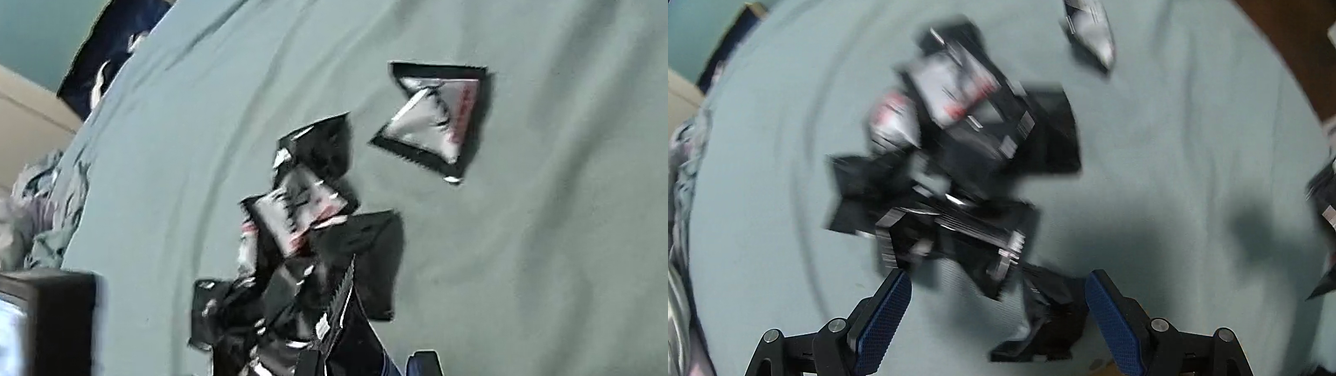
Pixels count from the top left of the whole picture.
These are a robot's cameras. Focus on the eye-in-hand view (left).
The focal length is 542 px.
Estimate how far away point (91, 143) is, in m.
0.960
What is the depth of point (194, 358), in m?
0.409
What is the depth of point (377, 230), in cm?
30.4
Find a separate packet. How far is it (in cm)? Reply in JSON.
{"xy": [437, 120], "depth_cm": 28.5}
